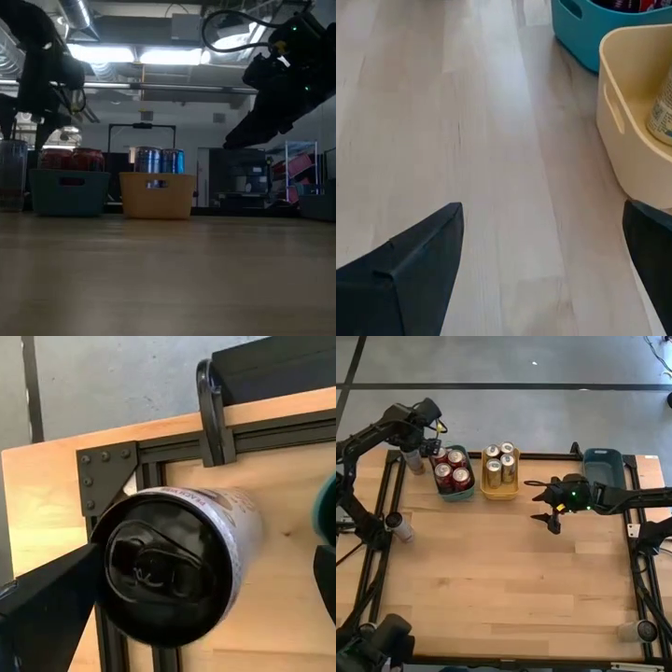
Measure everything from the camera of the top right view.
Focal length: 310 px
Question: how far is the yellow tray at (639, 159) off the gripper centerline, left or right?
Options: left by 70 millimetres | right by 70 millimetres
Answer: right by 70 millimetres

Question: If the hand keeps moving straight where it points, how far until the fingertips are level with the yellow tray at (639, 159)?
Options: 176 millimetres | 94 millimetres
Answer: 94 millimetres

